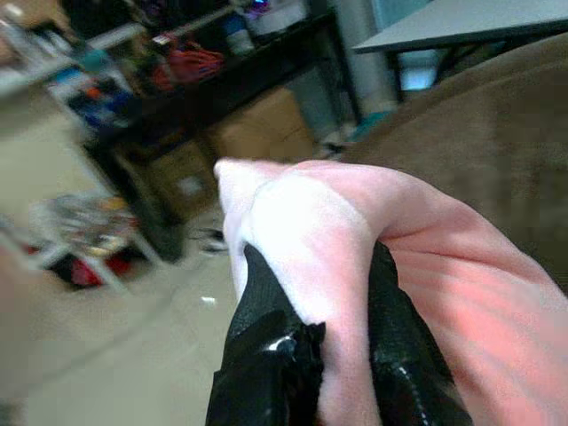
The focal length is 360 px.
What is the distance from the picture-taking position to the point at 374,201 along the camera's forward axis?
77 mm

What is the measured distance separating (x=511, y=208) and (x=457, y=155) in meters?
0.099

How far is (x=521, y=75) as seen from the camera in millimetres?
468

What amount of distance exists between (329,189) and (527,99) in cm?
50.5

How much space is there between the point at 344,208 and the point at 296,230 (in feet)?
0.035

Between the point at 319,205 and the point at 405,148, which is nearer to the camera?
the point at 319,205

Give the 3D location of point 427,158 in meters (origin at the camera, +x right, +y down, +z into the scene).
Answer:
(0.202, -0.074, 0.516)

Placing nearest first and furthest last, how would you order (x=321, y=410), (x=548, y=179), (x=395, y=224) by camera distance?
(x=321, y=410), (x=395, y=224), (x=548, y=179)

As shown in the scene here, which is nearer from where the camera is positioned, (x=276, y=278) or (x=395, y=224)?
(x=276, y=278)

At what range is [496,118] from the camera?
47.8cm

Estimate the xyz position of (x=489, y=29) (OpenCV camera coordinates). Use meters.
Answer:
(0.339, -0.302, 0.601)

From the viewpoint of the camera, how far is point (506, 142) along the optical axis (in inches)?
18.56

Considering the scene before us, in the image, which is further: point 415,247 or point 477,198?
point 477,198

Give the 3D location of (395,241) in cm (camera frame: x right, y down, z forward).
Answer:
(3.4, 1.0, 11.2)

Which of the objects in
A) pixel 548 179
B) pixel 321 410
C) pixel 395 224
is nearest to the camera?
pixel 321 410

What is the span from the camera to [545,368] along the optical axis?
85 millimetres

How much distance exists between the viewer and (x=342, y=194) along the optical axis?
72 mm

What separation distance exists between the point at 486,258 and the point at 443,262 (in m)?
0.016

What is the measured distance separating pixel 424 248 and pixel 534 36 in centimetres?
64.1

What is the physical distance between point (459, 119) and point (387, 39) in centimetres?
39.9

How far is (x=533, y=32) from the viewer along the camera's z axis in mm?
555

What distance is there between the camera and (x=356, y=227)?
67mm

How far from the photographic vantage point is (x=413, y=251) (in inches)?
4.46
